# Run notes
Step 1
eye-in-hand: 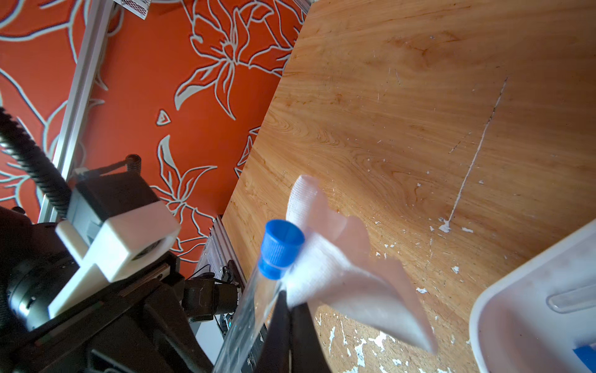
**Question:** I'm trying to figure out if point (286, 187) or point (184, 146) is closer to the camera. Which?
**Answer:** Point (286, 187)

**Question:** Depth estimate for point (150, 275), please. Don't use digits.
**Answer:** Fifteen centimetres

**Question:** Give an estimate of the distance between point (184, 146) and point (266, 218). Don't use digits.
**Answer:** Thirty-four centimetres

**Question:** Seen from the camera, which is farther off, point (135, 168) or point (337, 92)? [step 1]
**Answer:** Point (337, 92)

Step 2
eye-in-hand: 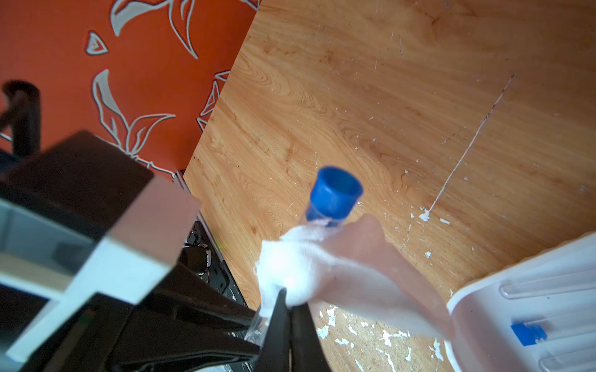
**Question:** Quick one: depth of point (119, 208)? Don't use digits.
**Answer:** Six centimetres

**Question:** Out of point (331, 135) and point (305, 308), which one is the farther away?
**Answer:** Point (331, 135)

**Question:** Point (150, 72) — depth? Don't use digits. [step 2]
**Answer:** Fifty-two centimetres

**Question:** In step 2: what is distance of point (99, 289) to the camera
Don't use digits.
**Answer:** Seven centimetres

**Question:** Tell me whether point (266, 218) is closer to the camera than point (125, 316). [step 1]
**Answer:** No

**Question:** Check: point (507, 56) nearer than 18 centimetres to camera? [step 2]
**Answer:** No

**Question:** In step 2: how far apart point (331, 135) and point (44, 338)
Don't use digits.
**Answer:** Thirty-five centimetres

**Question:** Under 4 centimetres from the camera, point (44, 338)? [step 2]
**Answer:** No

